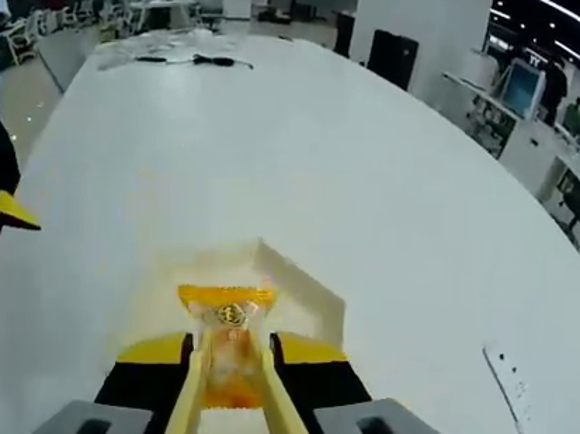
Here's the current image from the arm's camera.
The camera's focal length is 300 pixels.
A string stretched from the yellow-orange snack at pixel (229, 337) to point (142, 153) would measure 427 millimeters.
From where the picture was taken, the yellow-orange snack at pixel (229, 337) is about 121 millimeters away.
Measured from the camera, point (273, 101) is 695 millimeters away.
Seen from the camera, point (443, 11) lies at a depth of 1865 millimeters.
